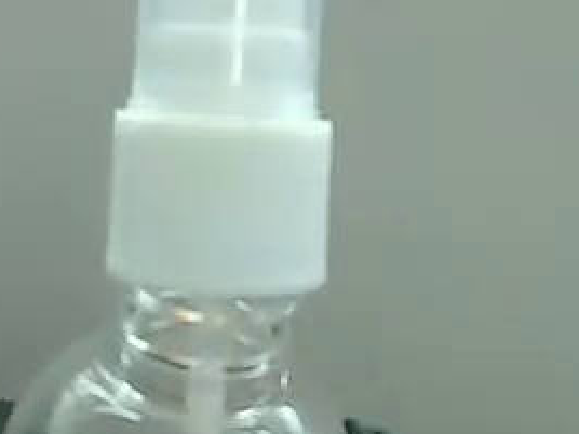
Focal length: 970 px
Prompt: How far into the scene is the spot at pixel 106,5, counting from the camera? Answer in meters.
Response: 0.289

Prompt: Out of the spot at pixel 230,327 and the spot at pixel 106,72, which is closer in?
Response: spot at pixel 230,327

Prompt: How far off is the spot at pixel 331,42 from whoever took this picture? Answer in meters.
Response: 0.289

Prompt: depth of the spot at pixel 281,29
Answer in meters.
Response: 0.104

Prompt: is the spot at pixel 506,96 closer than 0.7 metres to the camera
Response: Yes.

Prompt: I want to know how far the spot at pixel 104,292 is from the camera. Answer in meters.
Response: 0.334

